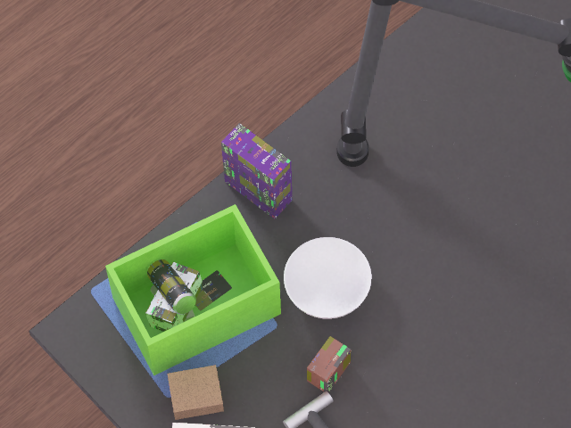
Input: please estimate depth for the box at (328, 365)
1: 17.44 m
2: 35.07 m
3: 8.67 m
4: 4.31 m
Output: 4
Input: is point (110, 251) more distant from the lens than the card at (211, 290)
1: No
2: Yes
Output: 2
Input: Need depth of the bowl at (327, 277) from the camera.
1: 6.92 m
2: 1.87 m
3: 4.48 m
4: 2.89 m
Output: 3
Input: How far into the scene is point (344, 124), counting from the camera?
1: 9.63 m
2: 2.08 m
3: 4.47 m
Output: 3
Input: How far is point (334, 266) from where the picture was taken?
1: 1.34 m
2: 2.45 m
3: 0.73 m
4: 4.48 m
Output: 4
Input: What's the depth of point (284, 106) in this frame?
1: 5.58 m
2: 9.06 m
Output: 1
